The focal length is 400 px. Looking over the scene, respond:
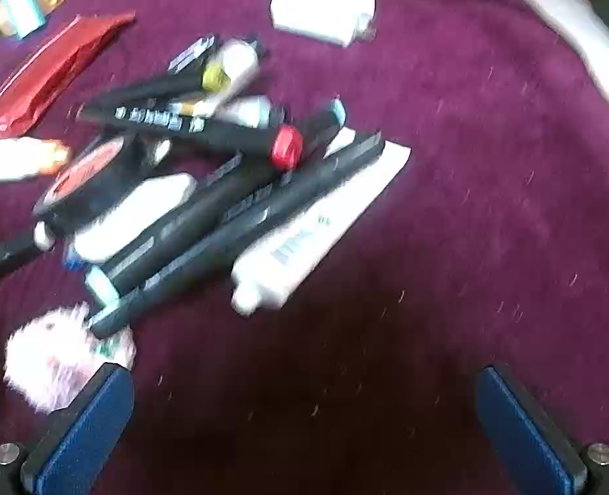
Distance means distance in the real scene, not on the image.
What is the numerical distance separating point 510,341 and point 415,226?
6.4cm

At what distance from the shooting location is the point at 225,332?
6.33 inches

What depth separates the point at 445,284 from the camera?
6.27 inches

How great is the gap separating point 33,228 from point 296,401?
0.164 m

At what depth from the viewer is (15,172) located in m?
0.207

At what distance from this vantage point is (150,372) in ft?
0.512

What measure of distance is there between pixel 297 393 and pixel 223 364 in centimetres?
3.2

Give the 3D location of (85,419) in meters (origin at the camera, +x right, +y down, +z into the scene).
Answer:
(-0.051, 0.040, 0.077)

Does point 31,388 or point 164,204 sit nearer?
point 31,388

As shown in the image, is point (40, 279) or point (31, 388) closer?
point (31, 388)

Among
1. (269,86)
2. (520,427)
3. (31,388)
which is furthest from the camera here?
(269,86)

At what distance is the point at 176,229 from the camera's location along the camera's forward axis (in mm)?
141

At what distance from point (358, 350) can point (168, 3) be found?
333 millimetres

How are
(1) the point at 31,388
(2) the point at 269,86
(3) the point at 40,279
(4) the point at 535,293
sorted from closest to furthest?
(1) the point at 31,388
(4) the point at 535,293
(3) the point at 40,279
(2) the point at 269,86

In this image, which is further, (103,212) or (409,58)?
(409,58)

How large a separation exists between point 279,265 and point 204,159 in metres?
0.085

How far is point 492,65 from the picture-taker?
218 mm

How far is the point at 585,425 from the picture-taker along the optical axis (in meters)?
0.123

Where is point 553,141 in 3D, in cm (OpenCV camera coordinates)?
(13.6, -5.8, 18.5)

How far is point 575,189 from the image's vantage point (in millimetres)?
170

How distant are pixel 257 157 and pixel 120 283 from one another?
2.70 inches

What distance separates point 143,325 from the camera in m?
0.166

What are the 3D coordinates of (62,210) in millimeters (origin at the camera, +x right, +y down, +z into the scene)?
(-99, -15, 144)
